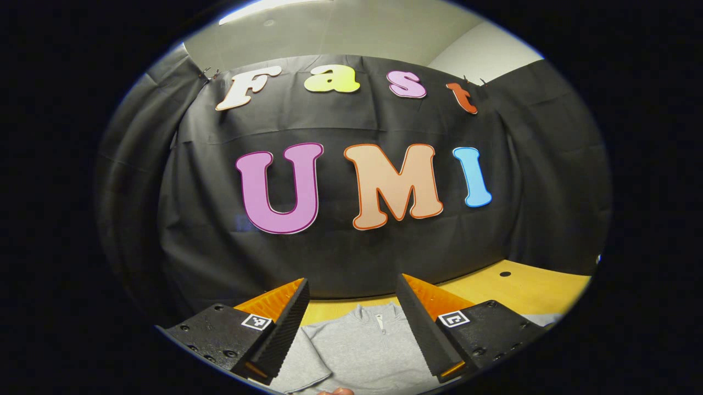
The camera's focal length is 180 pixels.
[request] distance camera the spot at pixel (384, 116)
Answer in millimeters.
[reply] 609
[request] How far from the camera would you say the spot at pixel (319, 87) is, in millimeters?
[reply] 611
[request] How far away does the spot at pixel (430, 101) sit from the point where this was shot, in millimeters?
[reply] 620
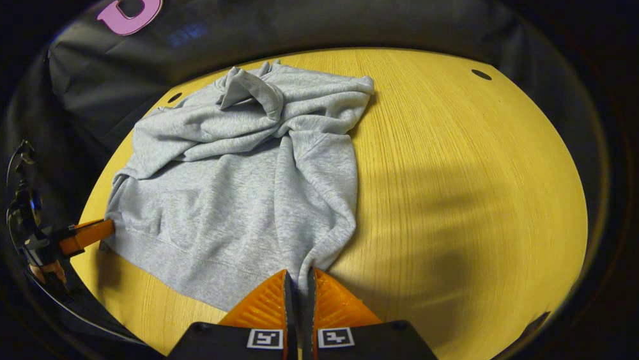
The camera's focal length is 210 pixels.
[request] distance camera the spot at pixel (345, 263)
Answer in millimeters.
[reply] 166
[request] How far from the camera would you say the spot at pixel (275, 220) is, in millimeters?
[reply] 166
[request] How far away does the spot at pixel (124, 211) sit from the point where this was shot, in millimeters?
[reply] 185
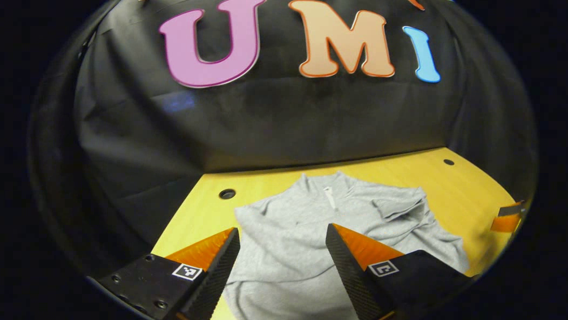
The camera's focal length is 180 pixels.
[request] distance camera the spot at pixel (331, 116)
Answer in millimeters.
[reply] 476
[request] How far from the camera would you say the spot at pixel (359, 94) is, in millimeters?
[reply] 447
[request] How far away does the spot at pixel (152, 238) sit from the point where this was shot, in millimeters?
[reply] 517
